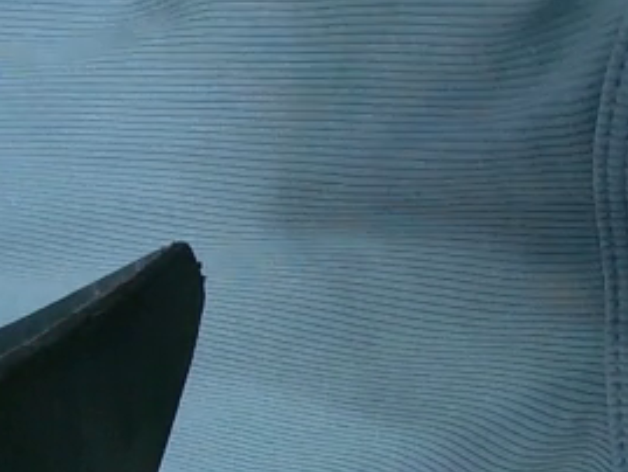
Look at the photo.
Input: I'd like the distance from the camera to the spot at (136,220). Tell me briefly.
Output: Roughly 20.5 cm from the viewpoint.
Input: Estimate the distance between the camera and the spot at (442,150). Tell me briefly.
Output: About 15.7 cm from the camera.
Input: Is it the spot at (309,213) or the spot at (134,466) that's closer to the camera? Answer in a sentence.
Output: I'd say the spot at (134,466).
